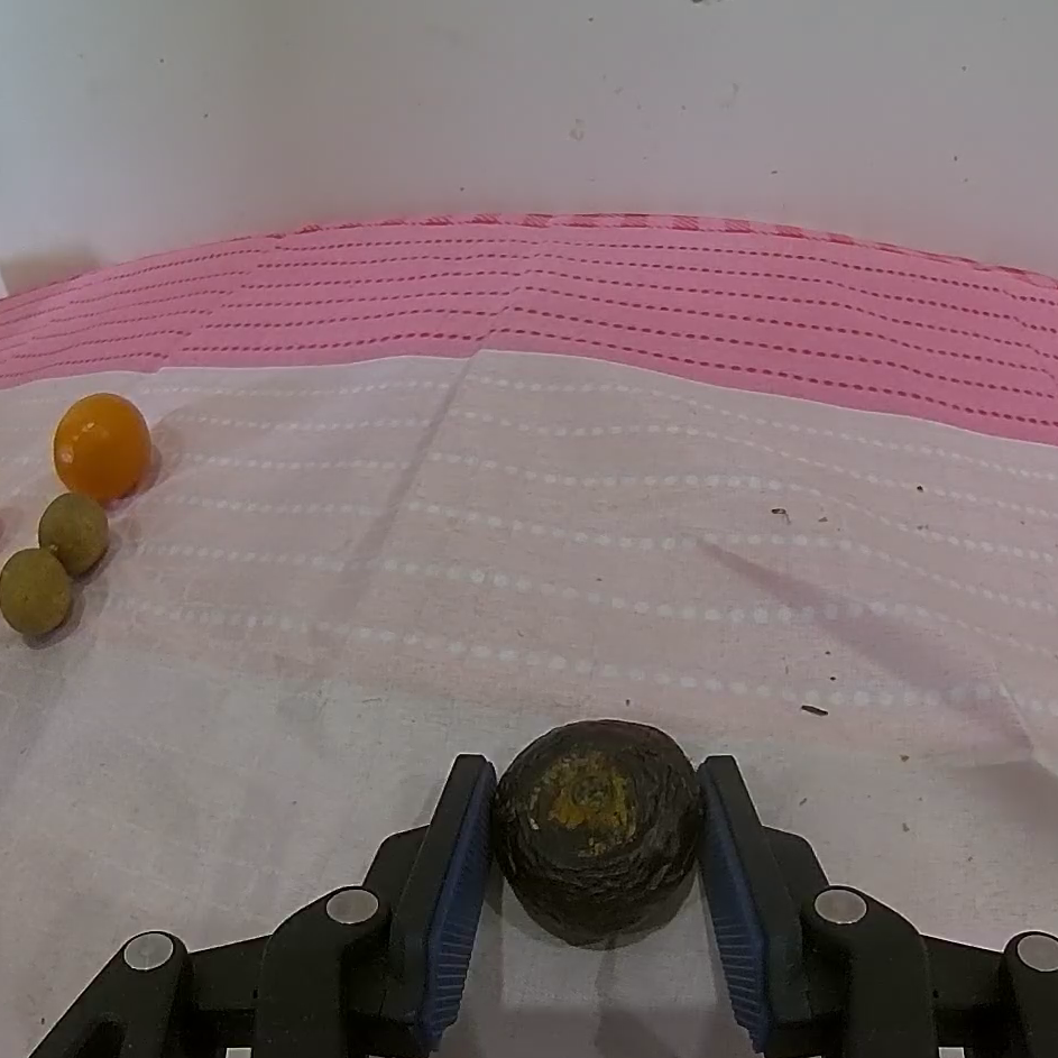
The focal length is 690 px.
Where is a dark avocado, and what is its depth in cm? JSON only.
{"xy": [596, 810], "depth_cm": 10.4}
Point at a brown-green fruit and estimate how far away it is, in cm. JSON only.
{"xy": [72, 527], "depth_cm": 15.3}
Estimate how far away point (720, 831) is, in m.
0.096
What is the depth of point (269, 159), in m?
0.300
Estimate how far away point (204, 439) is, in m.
0.204
